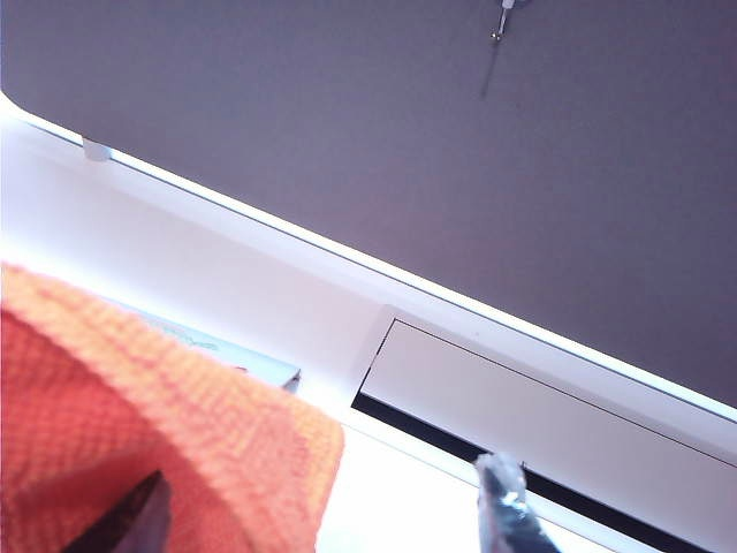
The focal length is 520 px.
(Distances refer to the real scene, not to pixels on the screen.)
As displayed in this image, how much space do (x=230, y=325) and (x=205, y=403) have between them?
0.989ft

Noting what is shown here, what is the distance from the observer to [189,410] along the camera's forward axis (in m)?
0.088

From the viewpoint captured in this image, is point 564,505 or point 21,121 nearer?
point 564,505

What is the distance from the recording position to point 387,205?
39.9 cm

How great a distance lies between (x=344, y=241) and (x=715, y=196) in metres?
0.260

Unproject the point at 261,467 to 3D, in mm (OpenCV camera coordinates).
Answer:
(-21, 35, 96)

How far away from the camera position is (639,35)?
0.275 meters

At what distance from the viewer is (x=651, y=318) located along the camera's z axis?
1.237 ft

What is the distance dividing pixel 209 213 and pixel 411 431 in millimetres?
262

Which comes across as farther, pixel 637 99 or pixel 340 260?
pixel 340 260

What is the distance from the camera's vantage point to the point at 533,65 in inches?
11.88

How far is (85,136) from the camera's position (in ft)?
1.545

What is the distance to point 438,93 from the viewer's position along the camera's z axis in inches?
13.07

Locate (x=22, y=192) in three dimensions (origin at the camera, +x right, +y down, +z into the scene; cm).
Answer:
(-29.2, -6.8, 43.5)

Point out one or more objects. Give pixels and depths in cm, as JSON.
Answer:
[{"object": "orange fabric", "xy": [138, 439], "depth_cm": 8.8}]

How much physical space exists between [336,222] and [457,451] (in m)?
0.198

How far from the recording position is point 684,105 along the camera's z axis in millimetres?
287

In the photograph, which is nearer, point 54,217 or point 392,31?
point 392,31
